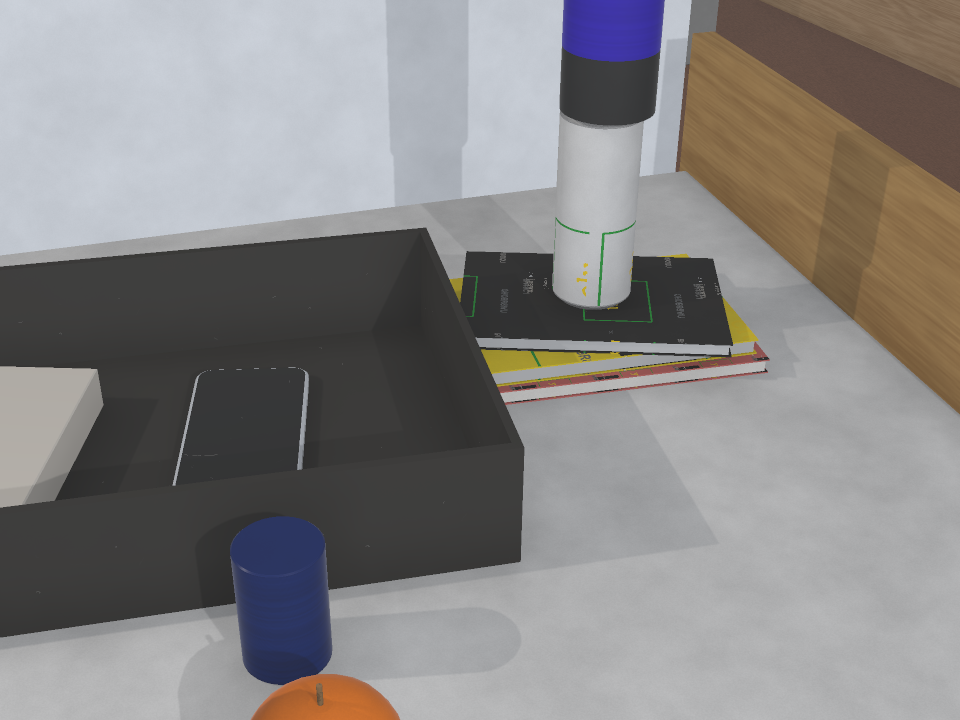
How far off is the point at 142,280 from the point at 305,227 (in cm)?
22.4

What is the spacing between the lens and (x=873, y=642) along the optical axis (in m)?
0.644

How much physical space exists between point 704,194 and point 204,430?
51.5cm

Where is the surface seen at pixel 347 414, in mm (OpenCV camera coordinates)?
(-82, 34, 807)

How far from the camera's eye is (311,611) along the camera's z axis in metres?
0.600

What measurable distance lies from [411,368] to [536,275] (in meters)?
0.119

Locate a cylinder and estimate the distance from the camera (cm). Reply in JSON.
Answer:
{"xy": [282, 599], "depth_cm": 58.8}

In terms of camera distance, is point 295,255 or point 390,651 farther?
point 295,255

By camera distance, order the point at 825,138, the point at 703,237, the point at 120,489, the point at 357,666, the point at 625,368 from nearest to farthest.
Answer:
1. the point at 357,666
2. the point at 120,489
3. the point at 625,368
4. the point at 825,138
5. the point at 703,237

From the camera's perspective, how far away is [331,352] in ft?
2.853

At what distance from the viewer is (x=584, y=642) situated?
64.2 cm

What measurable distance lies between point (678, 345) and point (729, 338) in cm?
3.4

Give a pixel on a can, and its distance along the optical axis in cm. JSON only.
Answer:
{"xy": [595, 212], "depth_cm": 82.3}

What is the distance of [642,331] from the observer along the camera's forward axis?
84.1cm

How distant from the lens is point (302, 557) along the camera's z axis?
0.591m

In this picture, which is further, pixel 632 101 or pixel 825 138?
pixel 825 138

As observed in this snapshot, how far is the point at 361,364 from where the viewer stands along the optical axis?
0.857 meters

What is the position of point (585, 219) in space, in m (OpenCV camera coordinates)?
(0.067, -0.090, 0.827)

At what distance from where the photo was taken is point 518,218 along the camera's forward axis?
1057mm
